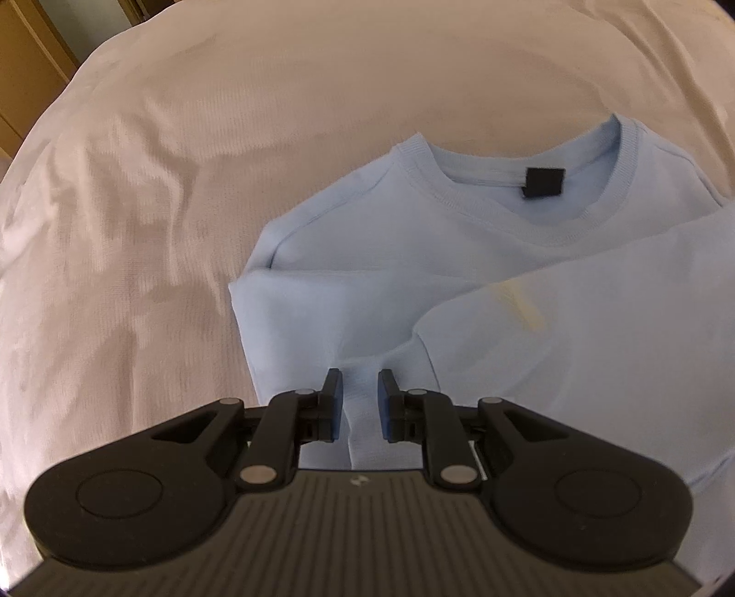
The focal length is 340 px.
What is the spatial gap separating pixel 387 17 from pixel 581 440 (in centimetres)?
47.4

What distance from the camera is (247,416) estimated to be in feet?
0.296

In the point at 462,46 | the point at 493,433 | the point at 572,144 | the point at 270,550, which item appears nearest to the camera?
the point at 270,550

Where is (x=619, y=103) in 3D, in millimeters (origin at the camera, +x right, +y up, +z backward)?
(280, 205, -244)

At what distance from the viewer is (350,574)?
3.7 cm

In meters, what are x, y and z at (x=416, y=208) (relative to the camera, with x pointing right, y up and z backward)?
(0.036, 0.054, -0.212)

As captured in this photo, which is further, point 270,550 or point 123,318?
point 123,318

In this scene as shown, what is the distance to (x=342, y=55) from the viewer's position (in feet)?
0.982

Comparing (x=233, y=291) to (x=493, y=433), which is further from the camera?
(x=233, y=291)

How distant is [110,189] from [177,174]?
74 mm

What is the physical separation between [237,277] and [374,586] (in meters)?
0.200

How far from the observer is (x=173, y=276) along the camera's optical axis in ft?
0.707

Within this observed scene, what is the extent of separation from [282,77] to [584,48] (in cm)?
37.6

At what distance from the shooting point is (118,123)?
0.259m

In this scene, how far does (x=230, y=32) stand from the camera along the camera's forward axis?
363 mm

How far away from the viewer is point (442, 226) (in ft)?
0.672

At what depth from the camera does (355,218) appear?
0.696 feet

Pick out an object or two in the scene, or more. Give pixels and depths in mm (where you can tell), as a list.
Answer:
- ribbed round collar [528, 220]: 217 mm
- cream-white bedspread [137, 229]: 226 mm
- light blue long-sleeved sweatshirt [483, 294]
